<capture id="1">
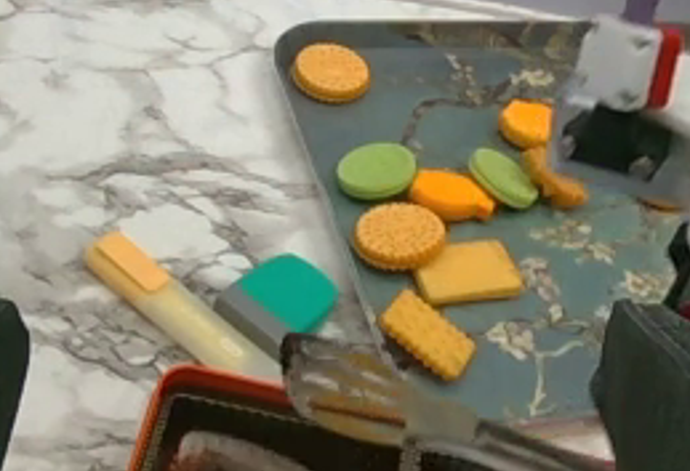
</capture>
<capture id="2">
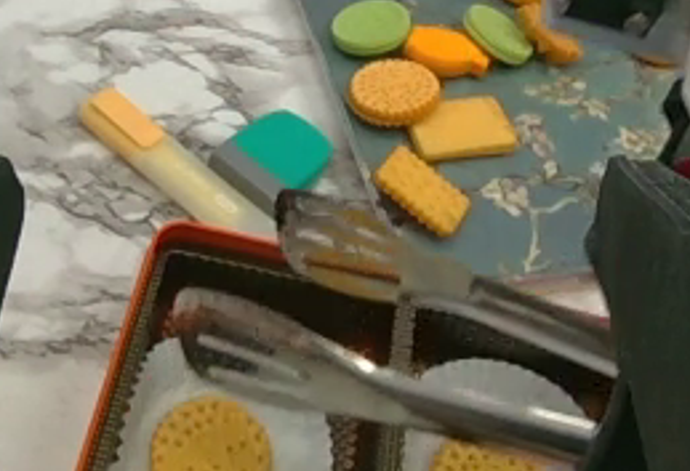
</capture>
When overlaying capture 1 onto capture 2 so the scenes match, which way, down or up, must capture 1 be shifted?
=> up
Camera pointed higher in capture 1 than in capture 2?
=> yes
